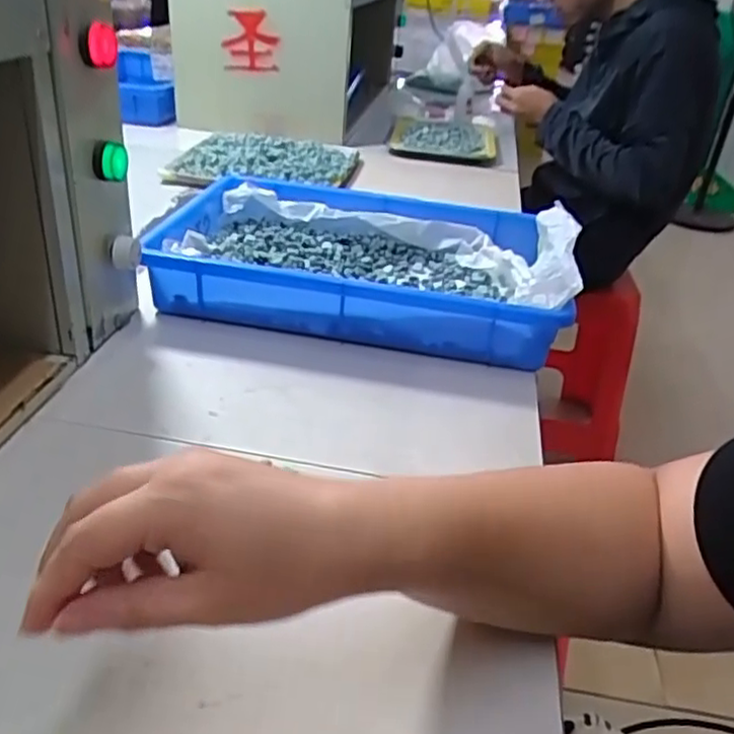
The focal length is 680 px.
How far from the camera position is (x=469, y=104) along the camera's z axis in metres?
1.535

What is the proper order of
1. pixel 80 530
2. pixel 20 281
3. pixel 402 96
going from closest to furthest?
pixel 80 530 < pixel 20 281 < pixel 402 96

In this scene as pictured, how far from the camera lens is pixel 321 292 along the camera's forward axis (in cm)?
55.7

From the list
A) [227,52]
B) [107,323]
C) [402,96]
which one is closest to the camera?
[107,323]

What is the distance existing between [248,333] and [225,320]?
0.082 feet

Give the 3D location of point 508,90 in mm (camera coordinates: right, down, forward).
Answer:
(290, -566, 1401)

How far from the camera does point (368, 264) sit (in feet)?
2.370

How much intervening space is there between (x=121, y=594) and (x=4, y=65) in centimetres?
33.8

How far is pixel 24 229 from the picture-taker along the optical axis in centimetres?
47.1

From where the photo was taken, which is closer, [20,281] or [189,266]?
[20,281]

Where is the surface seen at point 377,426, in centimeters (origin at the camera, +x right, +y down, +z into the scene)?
(0.8, 4.3, 49.1)

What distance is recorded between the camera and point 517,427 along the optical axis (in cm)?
51.5

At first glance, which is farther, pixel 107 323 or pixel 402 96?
pixel 402 96

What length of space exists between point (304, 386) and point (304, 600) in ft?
0.915

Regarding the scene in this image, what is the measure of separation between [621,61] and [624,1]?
0.148 m

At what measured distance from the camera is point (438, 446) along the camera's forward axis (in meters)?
0.487

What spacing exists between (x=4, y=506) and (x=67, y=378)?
129 mm

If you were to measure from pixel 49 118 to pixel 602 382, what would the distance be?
146.4 cm

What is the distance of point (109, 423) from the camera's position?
1.523 ft

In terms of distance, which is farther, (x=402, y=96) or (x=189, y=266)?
(x=402, y=96)

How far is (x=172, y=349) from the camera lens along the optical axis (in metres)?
0.558

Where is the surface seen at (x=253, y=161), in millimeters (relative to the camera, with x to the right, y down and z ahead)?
(-161, -292, 973)

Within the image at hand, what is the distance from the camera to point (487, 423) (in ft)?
1.681
